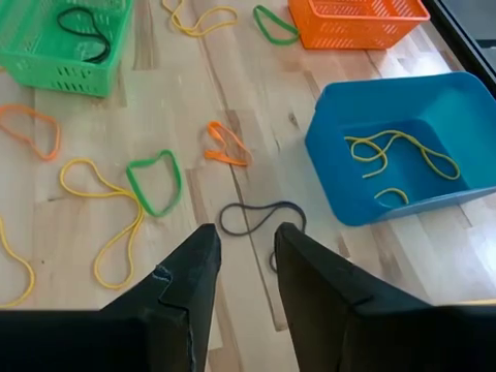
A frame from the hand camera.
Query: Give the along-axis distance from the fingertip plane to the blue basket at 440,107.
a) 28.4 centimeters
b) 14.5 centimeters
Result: a) 28.4 centimeters
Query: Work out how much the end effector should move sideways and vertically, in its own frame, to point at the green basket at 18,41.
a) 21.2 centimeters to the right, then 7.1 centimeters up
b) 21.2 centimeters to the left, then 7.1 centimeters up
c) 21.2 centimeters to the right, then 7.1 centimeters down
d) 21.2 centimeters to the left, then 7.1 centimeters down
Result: b) 21.2 centimeters to the left, then 7.1 centimeters up
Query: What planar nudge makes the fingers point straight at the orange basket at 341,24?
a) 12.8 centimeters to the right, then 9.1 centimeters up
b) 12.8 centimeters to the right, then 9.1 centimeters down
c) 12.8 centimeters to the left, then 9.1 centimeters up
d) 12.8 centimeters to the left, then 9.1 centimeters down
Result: a) 12.8 centimeters to the right, then 9.1 centimeters up
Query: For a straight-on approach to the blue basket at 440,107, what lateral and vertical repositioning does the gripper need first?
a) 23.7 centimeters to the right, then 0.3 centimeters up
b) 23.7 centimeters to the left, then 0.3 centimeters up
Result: a) 23.7 centimeters to the right, then 0.3 centimeters up
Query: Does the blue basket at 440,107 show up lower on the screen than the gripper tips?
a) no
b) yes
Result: a) no
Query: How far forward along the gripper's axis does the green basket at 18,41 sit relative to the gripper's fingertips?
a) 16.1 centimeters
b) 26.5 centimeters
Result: b) 26.5 centimeters
